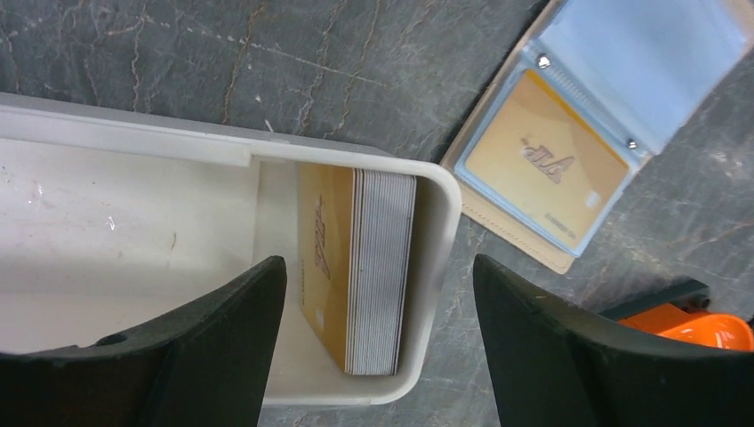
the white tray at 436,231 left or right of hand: right
